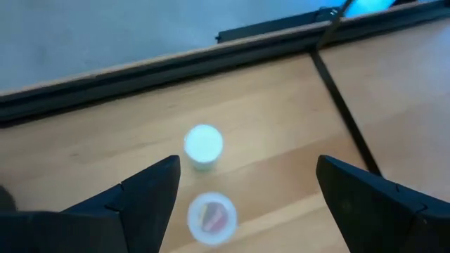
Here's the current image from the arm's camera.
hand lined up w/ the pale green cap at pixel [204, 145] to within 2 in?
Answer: yes
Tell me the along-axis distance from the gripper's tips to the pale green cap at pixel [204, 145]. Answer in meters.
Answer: 0.046 m
